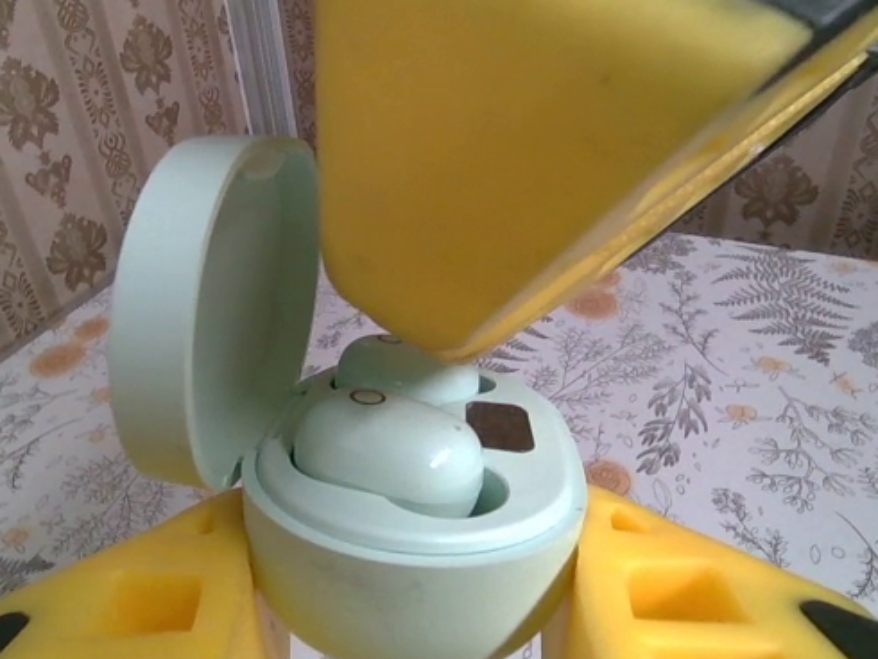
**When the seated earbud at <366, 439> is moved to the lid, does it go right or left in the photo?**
left

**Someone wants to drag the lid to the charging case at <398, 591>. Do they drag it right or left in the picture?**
right

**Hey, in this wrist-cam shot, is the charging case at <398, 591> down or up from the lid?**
down

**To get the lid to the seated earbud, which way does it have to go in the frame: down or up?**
down

